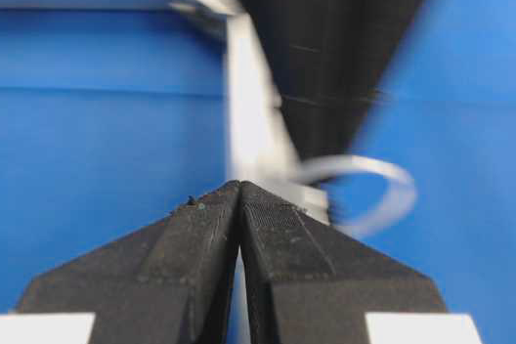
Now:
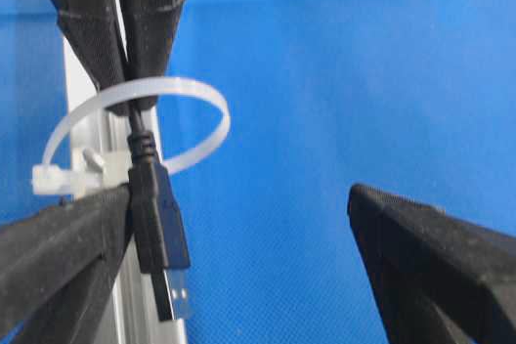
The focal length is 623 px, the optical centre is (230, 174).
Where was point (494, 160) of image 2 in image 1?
out of view
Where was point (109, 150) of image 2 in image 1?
hidden
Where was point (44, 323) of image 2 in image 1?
on the gripper
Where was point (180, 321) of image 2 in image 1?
out of view
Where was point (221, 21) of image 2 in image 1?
hidden
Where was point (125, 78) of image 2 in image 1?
[321, 148]
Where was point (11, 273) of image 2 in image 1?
on the gripper
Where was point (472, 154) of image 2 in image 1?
out of view
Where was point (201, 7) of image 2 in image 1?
hidden
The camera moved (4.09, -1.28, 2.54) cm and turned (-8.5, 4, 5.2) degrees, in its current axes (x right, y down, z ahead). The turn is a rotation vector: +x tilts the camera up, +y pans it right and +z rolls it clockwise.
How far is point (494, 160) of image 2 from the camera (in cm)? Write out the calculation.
Match in image 1: out of view, so can't triangulate
Depth by eye ~ 24.3 cm
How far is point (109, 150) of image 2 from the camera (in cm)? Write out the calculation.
Match in image 1: hidden, so can't triangulate
Depth by eye ~ 21.4 cm
